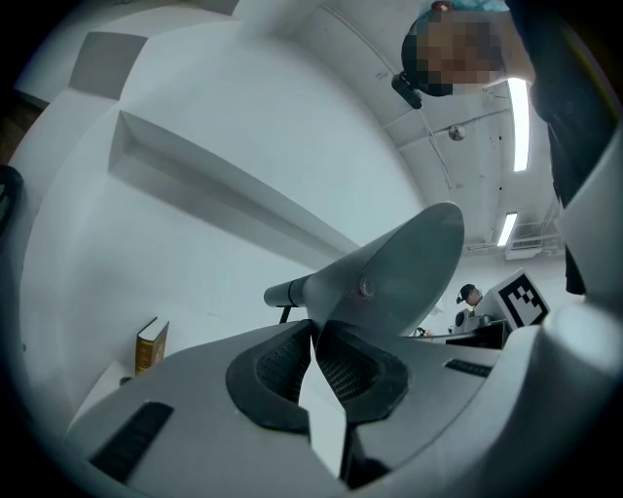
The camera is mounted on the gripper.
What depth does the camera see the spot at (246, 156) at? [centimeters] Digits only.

38.7

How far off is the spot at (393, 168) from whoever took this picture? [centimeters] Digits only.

122.7

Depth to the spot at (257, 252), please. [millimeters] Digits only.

547

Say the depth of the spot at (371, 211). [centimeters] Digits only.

80.1

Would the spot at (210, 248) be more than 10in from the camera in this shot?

Yep

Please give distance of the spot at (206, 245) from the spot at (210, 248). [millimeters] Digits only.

17

